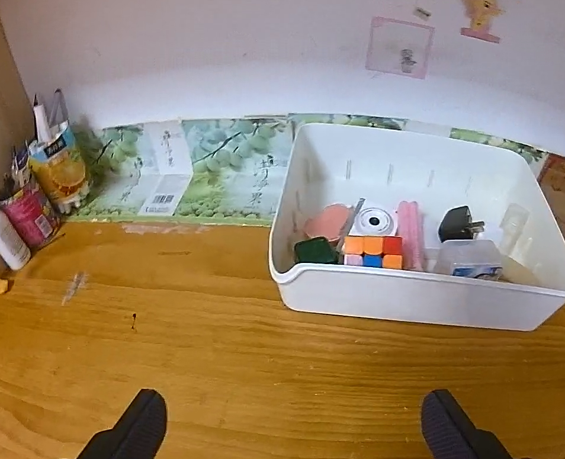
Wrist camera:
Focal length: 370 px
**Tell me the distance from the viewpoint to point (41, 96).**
18.2 inches.

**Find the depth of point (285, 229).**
14.7 inches.

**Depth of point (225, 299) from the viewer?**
15.0 inches.

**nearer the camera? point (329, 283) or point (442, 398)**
Point (442, 398).

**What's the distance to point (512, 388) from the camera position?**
11.2 inches.

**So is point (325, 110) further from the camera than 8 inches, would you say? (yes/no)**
Yes.

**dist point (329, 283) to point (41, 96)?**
20.8 inches.

